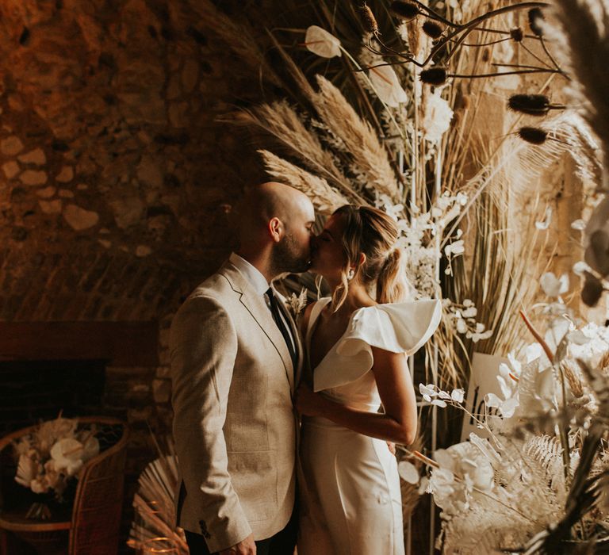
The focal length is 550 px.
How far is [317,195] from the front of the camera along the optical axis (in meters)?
1.90

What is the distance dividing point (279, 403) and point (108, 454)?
130cm

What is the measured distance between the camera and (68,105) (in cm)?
283

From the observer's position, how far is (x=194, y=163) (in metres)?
2.96

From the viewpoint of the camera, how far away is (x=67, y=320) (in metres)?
2.81

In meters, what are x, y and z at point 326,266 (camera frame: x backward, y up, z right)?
(-1.61, 0.03, 0.06)

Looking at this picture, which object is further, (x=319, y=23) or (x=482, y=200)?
(x=319, y=23)

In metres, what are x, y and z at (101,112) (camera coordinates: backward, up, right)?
(-2.86, 0.86, -1.06)

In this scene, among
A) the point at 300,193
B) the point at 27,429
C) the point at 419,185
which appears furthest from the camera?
the point at 27,429

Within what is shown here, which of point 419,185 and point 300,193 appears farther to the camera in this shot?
point 419,185

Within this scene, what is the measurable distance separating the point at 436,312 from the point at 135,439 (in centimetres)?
205

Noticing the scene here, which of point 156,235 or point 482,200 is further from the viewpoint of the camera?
point 156,235

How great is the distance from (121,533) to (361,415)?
2.13m

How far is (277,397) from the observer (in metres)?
1.44

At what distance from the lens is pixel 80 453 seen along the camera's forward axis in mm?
2428

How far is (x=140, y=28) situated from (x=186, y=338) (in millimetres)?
2156

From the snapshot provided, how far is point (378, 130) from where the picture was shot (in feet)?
8.52

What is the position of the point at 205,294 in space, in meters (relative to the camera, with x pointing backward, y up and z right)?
(-1.38, -0.04, -0.25)

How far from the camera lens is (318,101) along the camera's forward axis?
209cm

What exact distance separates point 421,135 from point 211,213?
1428 millimetres

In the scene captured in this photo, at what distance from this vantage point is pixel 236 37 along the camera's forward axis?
2.61 metres

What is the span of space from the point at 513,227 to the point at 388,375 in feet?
3.27

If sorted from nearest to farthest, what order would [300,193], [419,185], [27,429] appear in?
[300,193] < [419,185] < [27,429]
